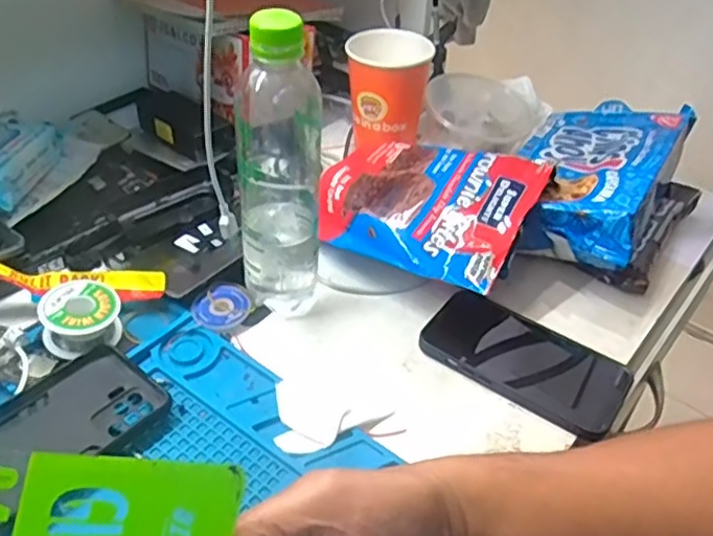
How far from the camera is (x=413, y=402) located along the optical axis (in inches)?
18.70

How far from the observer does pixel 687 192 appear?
2.173 ft

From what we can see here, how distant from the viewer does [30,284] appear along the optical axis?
1.694ft

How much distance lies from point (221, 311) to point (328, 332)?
87 mm

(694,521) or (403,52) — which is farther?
(403,52)

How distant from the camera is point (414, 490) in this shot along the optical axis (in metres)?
0.301

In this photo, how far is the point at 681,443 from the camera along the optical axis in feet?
1.081

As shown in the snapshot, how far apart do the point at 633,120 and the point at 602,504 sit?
1.520 feet

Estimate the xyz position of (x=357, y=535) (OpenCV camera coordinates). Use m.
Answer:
(0.000, 0.113, 0.279)

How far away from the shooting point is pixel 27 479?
235 mm

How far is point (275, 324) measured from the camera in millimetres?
534

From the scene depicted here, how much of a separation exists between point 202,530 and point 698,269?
1.790 ft

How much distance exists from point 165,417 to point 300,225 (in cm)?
17.9

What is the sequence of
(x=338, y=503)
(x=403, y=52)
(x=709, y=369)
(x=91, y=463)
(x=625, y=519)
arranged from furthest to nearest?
(x=709, y=369) > (x=403, y=52) > (x=625, y=519) > (x=338, y=503) > (x=91, y=463)

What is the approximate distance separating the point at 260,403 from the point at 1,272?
0.229 m

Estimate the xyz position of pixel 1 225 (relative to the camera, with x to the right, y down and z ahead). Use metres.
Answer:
(-0.296, -0.035, 0.551)

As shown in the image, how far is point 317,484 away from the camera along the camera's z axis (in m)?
0.286

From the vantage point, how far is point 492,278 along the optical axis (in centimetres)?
51.1

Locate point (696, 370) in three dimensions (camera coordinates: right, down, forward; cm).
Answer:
(78.0, 23.4, 151.6)

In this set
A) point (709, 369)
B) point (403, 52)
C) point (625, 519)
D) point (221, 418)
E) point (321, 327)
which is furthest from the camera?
point (709, 369)

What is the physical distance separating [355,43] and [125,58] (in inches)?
11.29

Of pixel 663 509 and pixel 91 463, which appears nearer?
pixel 91 463

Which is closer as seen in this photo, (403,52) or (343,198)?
(343,198)
